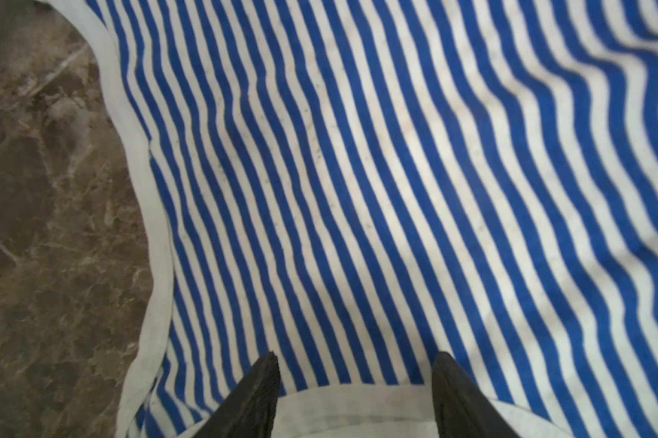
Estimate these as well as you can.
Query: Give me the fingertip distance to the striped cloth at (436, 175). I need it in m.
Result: The striped cloth is 0.074 meters away.
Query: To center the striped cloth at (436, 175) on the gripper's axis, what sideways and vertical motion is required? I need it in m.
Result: Move 0.031 meters right and 0.059 meters up.
